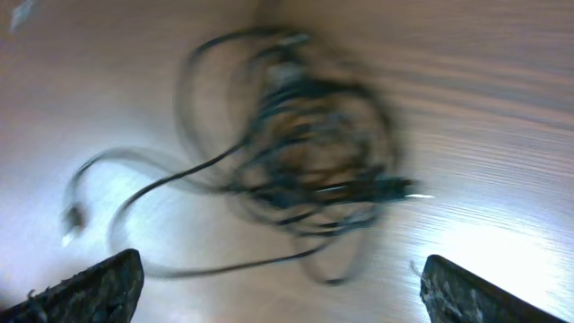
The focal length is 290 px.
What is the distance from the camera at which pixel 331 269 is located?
9.31 inches

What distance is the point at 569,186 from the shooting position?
0.178 metres

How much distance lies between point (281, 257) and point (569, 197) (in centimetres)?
20.1

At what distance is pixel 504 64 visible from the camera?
17.0cm

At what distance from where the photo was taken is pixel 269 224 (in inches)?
9.48

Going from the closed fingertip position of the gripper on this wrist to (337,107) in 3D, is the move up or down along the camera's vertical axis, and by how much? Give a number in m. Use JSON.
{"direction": "up", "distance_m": 0.072}

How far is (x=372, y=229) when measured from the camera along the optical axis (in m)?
0.218

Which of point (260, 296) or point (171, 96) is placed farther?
point (260, 296)

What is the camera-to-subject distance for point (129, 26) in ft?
0.747

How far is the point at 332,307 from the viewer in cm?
24.6

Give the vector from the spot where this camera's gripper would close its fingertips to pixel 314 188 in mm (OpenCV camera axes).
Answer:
(23, -13, 127)

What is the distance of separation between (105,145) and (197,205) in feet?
0.340

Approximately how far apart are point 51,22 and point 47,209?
0.622 ft

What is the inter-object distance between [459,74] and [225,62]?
0.515 feet

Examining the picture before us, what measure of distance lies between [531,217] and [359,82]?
0.143m

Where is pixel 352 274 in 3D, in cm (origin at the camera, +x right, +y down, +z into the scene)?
(5.4, 9.1, 23.3)

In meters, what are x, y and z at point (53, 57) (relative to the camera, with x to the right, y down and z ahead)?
(-0.204, -0.091, 0.255)

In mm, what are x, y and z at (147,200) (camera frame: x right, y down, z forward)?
(-127, 37, 268)

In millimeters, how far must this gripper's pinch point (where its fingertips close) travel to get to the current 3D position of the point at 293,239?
147

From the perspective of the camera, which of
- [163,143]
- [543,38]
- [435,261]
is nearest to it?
[435,261]

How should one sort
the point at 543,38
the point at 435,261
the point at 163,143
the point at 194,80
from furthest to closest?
the point at 163,143, the point at 194,80, the point at 543,38, the point at 435,261

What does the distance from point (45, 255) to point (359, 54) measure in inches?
15.50

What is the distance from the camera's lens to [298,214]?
0.760ft

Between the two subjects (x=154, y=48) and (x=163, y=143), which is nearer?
(x=154, y=48)

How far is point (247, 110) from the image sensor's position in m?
0.220

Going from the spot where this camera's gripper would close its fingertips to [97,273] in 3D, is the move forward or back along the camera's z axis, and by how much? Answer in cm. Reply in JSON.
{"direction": "back", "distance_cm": 2.1}

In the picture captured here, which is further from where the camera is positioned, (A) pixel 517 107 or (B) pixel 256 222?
(B) pixel 256 222
